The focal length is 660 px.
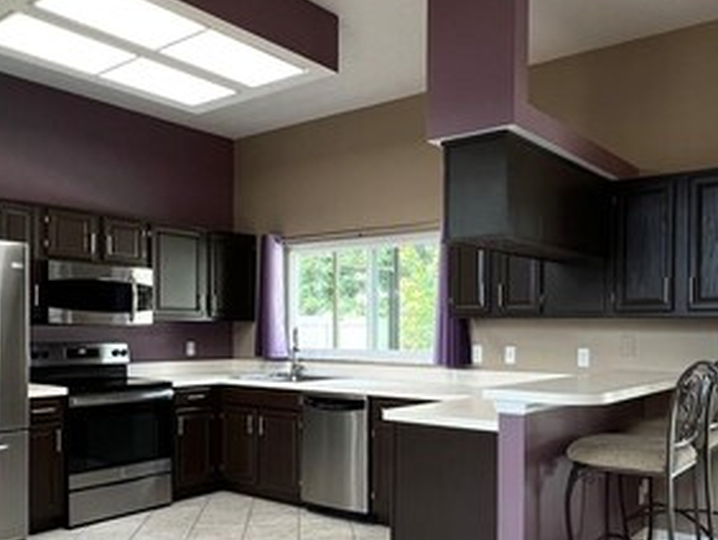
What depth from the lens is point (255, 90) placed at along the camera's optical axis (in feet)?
13.2

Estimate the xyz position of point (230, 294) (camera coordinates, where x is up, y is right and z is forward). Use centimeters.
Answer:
(-24, -107, 582)

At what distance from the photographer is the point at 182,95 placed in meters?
4.10

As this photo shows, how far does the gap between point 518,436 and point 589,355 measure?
1.70 meters

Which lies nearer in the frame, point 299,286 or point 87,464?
point 87,464

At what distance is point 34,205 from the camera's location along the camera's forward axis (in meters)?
4.71

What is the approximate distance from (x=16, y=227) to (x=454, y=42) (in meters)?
3.25

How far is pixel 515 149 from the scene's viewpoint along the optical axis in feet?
9.36

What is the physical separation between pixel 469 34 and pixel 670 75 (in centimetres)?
170

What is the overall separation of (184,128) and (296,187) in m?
1.09

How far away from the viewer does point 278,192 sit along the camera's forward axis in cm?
595

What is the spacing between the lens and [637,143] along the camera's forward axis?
156 inches

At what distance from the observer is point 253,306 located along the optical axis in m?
5.94

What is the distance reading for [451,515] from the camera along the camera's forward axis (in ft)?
8.95

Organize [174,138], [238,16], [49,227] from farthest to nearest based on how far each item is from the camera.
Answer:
1. [174,138]
2. [49,227]
3. [238,16]

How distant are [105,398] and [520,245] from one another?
9.74 ft

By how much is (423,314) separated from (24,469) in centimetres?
283

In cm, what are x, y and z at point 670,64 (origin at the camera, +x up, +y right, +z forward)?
(118, 184, 386)

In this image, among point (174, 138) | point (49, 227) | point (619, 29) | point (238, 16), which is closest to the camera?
point (238, 16)

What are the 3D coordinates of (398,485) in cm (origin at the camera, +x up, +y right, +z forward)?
(-99, 19, 292)

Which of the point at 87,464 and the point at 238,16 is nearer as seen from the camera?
the point at 238,16

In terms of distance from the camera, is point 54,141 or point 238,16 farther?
point 54,141

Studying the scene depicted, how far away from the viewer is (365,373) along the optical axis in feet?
17.2
